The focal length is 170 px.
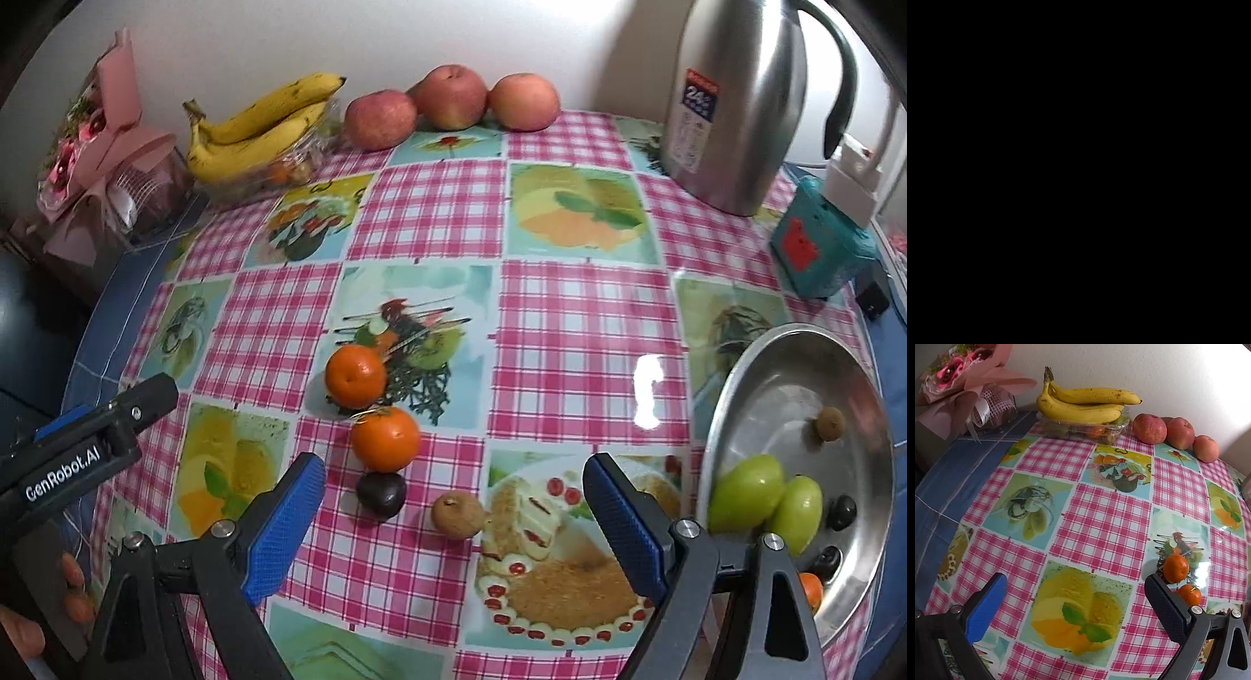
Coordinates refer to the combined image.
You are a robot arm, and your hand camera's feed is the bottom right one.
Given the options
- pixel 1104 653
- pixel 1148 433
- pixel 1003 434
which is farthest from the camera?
pixel 1003 434

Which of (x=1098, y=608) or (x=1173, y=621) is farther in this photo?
(x=1098, y=608)

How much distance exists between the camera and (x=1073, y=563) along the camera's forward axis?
0.647ft

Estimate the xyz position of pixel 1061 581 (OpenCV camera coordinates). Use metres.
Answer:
(-0.025, 0.084, 0.186)

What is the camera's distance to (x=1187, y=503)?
0.811ft

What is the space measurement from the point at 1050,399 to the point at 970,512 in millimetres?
263

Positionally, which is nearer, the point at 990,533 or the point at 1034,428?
the point at 990,533

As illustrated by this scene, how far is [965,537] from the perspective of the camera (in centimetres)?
21.0

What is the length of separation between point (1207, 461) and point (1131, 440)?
19.7 cm

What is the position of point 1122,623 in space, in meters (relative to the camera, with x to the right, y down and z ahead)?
(0.049, 0.131, 0.160)

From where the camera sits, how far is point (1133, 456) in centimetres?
29.8

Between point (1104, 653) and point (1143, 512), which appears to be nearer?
point (1104, 653)

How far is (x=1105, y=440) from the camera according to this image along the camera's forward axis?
309mm

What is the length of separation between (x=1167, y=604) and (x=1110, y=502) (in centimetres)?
18.5

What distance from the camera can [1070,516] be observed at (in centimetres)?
23.2

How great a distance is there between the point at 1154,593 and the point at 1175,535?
0.531 feet

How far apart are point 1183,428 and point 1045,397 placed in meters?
0.298

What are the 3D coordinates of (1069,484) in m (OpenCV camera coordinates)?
(-0.021, -0.044, 0.260)

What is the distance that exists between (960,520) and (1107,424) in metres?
0.317

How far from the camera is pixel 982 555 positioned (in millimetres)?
198

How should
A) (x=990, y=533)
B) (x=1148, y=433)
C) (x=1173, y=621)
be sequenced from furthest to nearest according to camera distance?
(x=1148, y=433) > (x=990, y=533) > (x=1173, y=621)

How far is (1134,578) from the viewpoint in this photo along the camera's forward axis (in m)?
0.189

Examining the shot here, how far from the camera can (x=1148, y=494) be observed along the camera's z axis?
253 millimetres
